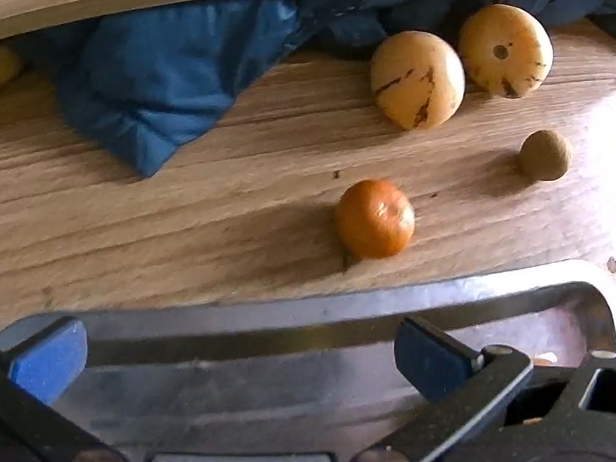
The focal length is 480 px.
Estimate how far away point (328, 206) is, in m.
0.209
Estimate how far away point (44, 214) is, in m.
0.198
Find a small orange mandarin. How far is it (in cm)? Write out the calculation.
Position in the image: (375, 212)
Edges: (335, 219), (415, 219)
Apparent size = 415 − 335 = 80 px
Real size ≈ 3.3 cm
Distance from the camera = focal length × real size / apparent size = 480 × 3.3 / 80 = 19.8 cm
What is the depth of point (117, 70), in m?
0.186
